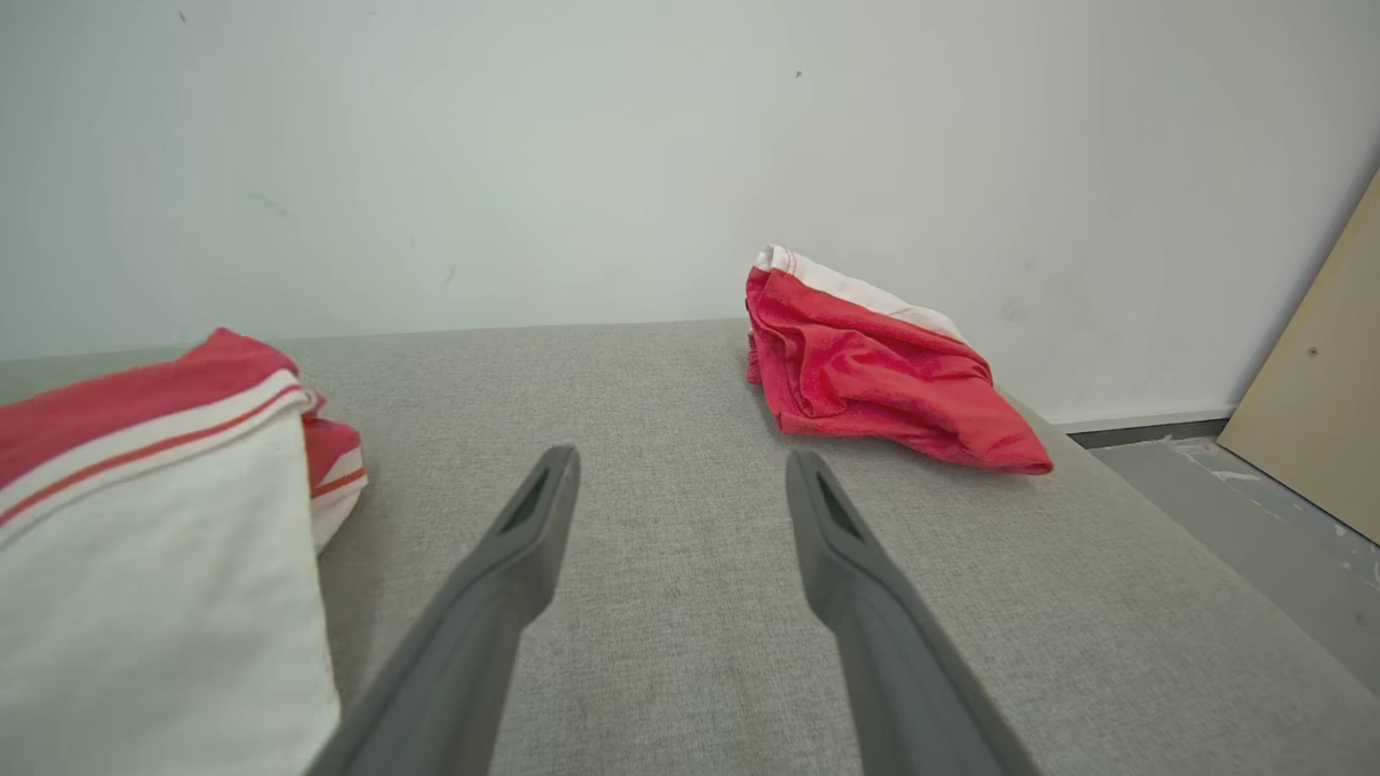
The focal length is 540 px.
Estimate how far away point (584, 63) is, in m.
0.514
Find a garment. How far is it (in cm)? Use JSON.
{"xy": [865, 364], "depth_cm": 29.3}
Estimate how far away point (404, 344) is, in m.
0.416
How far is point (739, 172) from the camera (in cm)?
59.1
